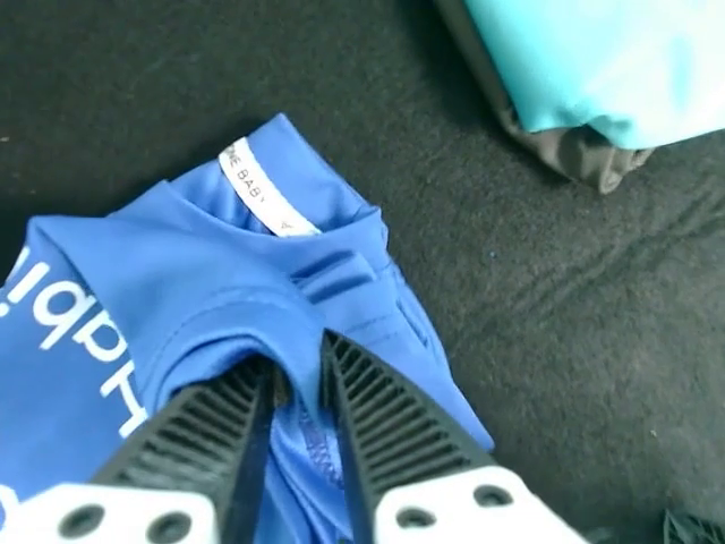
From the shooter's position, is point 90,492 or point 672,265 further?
point 672,265

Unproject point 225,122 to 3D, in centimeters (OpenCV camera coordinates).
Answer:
(-5.9, -6.4, 22.2)

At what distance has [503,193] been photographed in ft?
0.664

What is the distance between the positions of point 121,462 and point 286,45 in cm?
19.2

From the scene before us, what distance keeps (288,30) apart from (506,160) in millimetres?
110

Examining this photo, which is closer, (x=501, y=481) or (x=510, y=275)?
(x=501, y=481)

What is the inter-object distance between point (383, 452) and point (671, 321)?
0.148 meters

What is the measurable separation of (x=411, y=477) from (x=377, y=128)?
161 millimetres

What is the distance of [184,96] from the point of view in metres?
0.226

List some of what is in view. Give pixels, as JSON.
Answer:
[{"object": "blue shirt", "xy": [148, 285]}]

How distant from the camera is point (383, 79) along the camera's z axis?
0.708ft

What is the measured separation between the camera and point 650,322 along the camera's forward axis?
0.615 ft

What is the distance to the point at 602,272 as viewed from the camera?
19.2 centimetres

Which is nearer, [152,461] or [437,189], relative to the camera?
[152,461]

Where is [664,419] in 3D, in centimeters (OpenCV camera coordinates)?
(10.7, 5.2, 18.2)

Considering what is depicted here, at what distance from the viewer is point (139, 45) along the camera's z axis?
0.764ft

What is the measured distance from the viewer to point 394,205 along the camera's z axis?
0.208m

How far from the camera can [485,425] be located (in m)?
0.190
